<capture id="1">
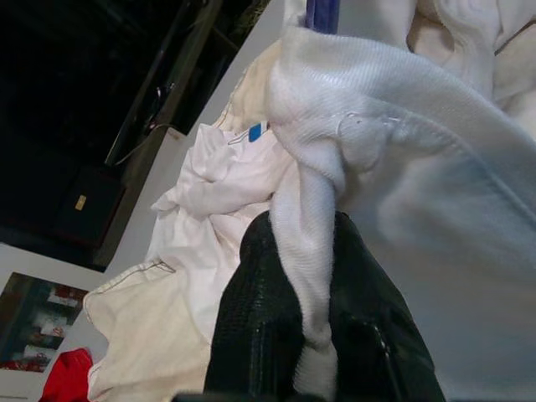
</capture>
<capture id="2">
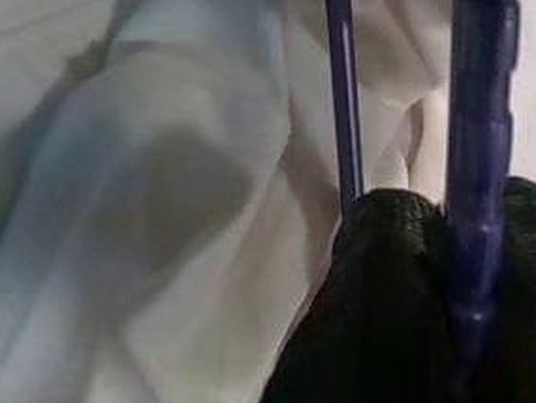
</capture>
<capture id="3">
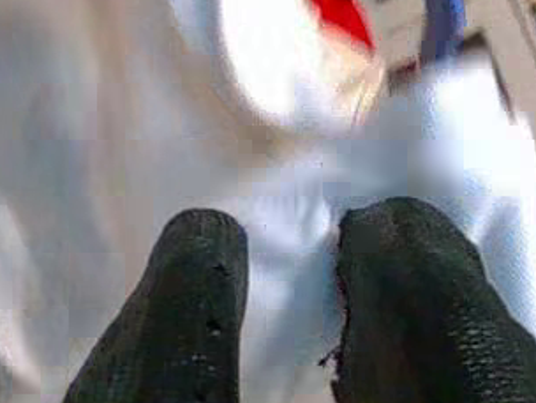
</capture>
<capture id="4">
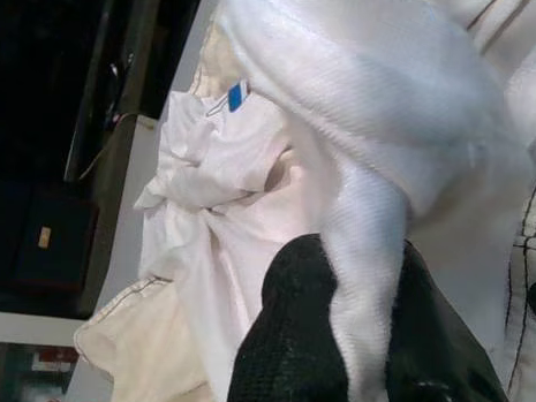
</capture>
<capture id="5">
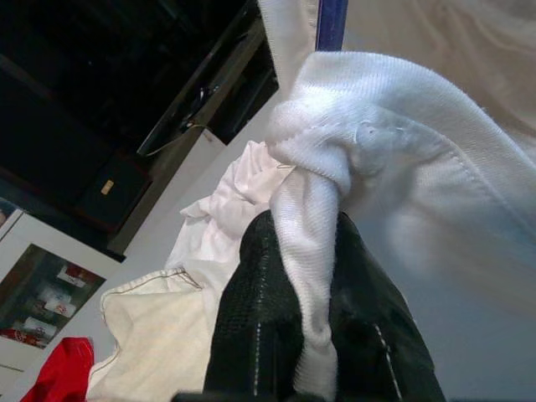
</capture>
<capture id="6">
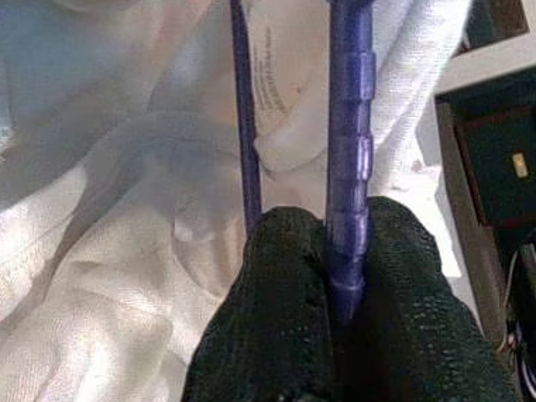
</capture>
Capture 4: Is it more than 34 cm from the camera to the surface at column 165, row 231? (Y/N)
Y
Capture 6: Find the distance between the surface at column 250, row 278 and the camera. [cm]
7.4 cm
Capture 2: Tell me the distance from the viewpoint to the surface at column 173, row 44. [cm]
15.2 cm
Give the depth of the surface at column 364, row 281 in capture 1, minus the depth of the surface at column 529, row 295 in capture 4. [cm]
-9.7 cm
